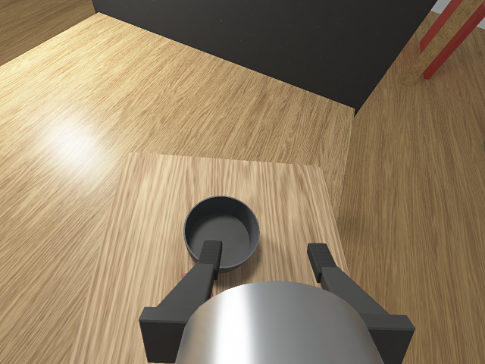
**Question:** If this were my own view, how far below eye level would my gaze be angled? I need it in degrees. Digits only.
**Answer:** 56

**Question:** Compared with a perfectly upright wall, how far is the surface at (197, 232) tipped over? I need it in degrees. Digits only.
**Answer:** 90

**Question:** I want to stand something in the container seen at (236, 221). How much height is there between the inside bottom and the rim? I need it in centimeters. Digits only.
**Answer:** 4.8

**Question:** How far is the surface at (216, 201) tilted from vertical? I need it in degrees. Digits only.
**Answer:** 3

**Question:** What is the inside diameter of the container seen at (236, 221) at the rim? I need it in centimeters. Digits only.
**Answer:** 10.5

